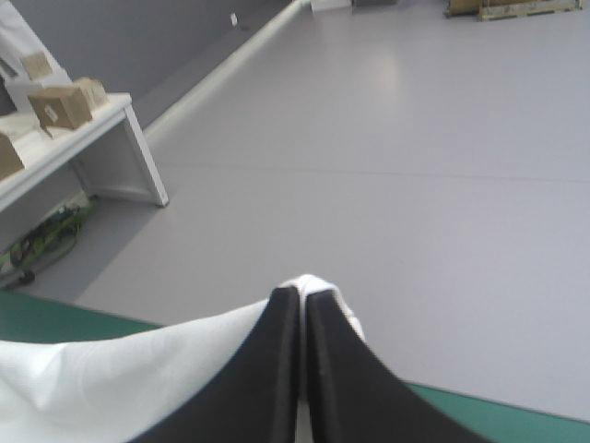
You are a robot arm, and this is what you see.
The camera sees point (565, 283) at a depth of 65.3 cm.
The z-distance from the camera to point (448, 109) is 119.1 cm.
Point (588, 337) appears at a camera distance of 57.5 cm.
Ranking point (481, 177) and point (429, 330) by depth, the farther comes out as point (481, 177).
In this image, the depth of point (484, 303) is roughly 65.3 cm.
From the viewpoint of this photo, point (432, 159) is 99.8 cm away.
